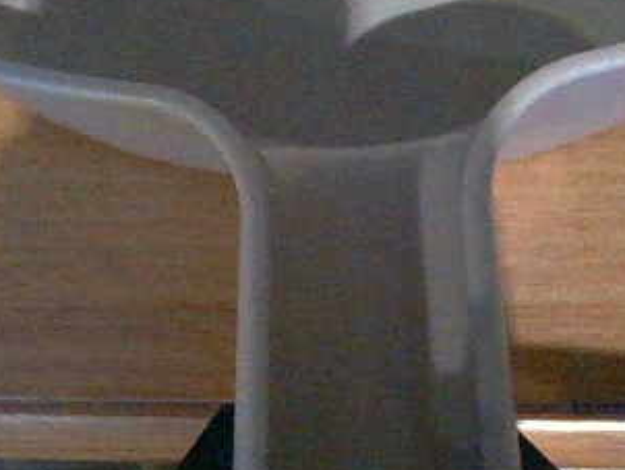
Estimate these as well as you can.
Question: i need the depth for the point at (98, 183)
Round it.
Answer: Close to 17 centimetres.

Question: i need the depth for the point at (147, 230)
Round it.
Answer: Close to 17 centimetres.

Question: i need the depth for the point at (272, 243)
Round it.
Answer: Close to 9 centimetres.

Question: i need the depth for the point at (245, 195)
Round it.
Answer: Close to 9 centimetres.

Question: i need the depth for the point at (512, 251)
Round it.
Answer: Close to 16 centimetres.

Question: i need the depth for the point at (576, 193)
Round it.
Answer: Close to 16 centimetres.

